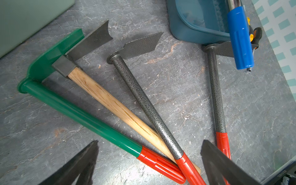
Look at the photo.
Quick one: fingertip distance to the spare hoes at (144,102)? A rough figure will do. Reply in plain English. Distance from the fingertips to the spare hoes at (144,102): 11 centimeters.
